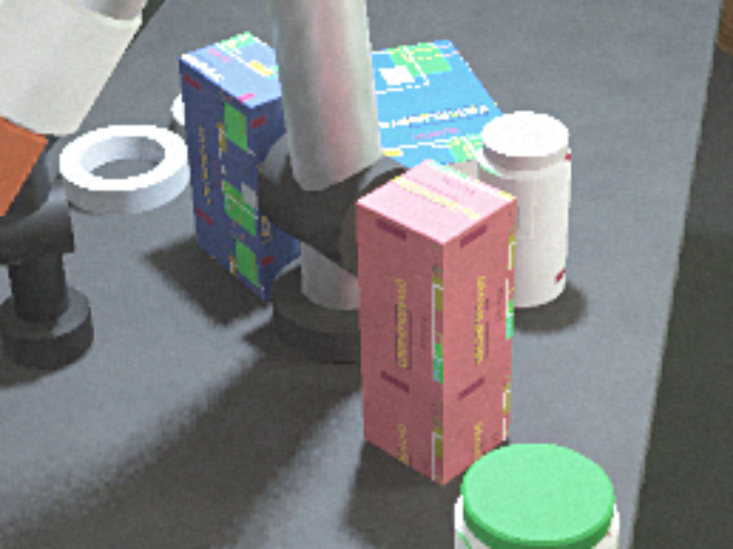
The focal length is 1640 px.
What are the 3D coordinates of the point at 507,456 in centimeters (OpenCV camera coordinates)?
(7.6, 9.9, 89.9)

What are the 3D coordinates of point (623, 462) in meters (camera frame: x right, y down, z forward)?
(0.171, 0.126, 1.115)

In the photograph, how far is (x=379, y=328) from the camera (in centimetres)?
106.9

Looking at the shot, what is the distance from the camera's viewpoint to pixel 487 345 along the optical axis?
1.069 metres

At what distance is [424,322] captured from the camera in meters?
1.032

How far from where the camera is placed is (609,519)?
2.831 feet

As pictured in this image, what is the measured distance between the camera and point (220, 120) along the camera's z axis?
1224 mm

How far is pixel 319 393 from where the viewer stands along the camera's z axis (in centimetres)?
118.0

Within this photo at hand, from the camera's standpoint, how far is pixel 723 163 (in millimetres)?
2731

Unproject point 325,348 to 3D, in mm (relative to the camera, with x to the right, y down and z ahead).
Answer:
(-30, 54, 1197)

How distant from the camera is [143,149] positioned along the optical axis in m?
1.452

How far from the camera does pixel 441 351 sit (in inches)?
40.67
